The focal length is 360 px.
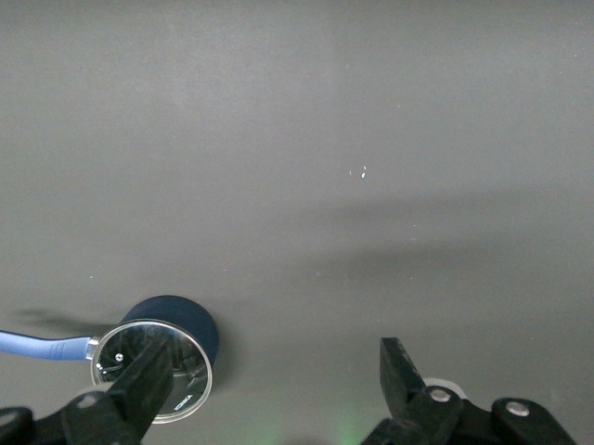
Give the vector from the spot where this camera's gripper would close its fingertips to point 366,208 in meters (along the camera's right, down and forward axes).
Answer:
(0.108, -0.089, 0.368)

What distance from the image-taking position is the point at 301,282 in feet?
1.849

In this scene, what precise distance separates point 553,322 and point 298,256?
43.9cm

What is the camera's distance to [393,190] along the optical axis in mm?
525

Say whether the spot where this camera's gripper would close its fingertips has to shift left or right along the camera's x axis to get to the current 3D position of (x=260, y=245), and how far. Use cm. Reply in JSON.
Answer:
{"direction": "left", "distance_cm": 5.0}

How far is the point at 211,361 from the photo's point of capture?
1.716 ft

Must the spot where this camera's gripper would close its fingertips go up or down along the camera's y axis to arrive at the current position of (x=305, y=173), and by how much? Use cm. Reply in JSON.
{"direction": "up", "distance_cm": 13.8}

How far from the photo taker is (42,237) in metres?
0.537

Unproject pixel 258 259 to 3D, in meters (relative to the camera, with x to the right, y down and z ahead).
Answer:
(-0.063, 0.050, 0.552)

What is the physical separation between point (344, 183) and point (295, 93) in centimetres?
14.2

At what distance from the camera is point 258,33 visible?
0.464 metres

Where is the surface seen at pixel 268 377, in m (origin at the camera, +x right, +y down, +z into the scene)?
(-0.053, 0.259, 0.614)

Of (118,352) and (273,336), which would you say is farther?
(273,336)

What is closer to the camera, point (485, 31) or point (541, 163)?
point (485, 31)

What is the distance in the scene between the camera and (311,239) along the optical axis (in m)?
0.544

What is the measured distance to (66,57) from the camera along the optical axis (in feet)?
1.534

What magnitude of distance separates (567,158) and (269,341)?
20.83 inches

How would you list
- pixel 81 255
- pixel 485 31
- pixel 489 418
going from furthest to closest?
pixel 81 255 > pixel 485 31 > pixel 489 418

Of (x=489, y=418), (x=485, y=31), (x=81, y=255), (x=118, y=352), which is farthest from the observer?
(x=81, y=255)

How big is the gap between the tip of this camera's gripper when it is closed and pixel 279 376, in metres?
0.490

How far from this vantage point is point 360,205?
530 millimetres

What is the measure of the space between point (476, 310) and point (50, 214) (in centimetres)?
67.6

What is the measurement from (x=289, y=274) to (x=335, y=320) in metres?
0.110

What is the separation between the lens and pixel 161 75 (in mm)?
476

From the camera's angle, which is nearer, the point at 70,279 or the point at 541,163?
the point at 541,163

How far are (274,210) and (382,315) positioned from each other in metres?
0.246

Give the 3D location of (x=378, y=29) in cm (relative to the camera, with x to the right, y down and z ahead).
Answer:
(10.2, -25.6, 46.4)
